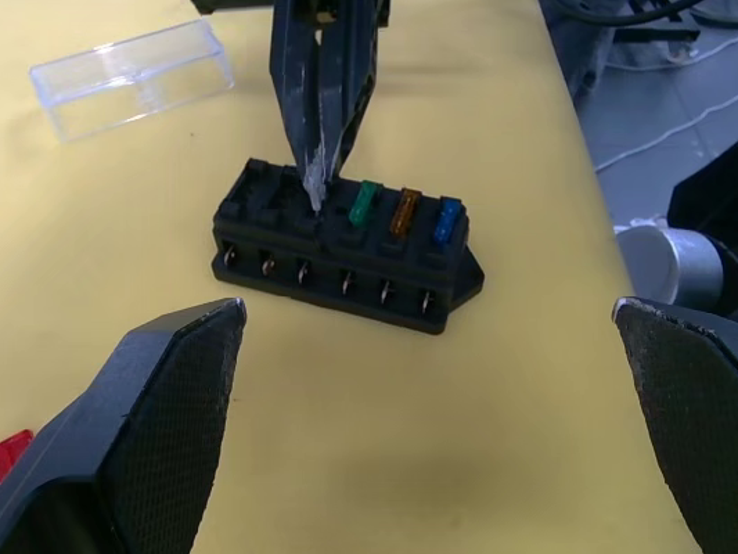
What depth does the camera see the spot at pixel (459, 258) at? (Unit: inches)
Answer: 7.5
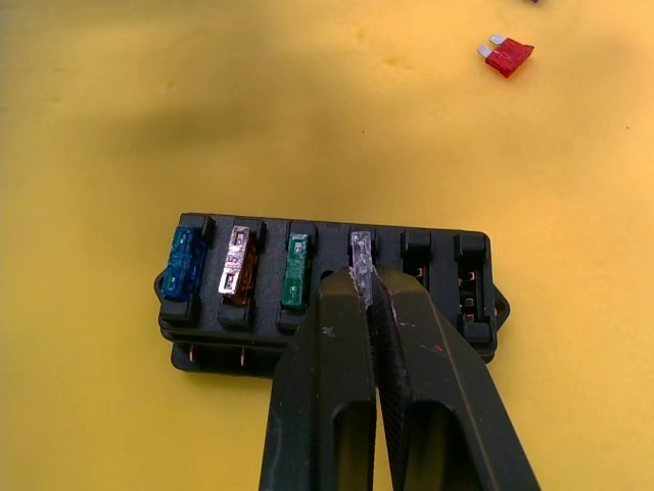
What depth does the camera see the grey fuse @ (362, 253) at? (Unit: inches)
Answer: 4.2
